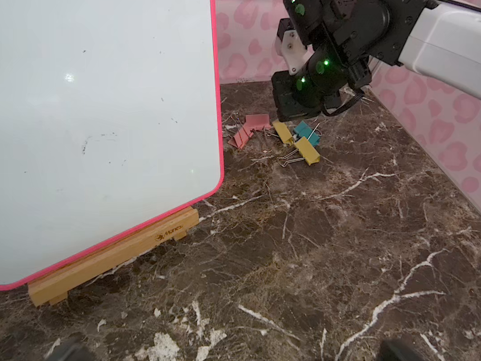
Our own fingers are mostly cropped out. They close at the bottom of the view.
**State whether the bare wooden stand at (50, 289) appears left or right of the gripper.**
left

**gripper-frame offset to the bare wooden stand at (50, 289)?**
180 mm to the left, 134 mm down, 158 mm forward

